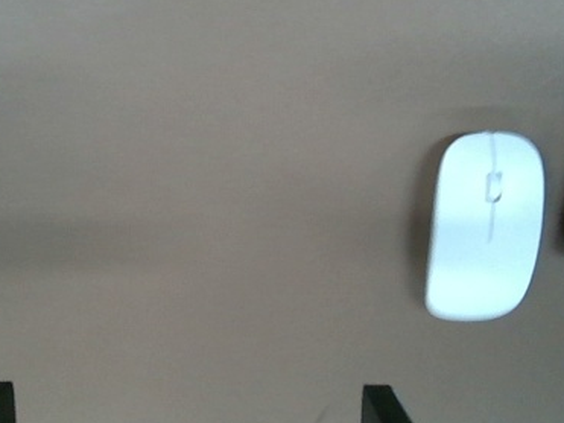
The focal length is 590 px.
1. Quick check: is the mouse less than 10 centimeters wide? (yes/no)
Yes.
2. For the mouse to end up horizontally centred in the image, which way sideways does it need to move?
Left.
